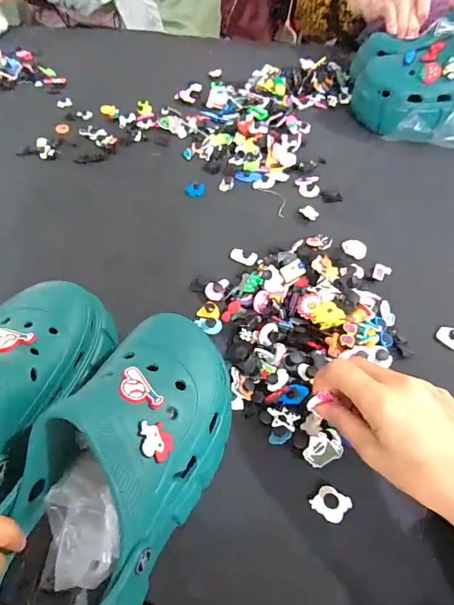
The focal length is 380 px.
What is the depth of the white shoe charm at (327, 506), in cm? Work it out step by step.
Edge pixels: (316, 492), (345, 515)
Actual size ≈ 3.0 cm
Apparent size = √((345 − 316)² + (515 − 492)²) = 37 px
Distance from the camera = focal length × actual size ÷ apparent size = 380 × 3.0 ÷ 37 = 30.8 cm
